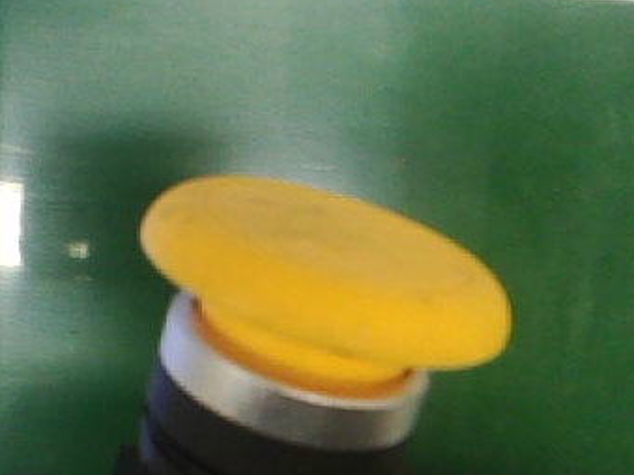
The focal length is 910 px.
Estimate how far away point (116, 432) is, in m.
0.178
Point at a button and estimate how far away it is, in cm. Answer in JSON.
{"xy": [331, 285], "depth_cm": 10.3}
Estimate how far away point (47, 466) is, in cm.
17.8
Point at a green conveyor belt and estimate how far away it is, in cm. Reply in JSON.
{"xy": [621, 294], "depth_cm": 18.1}
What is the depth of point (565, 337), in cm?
18.1
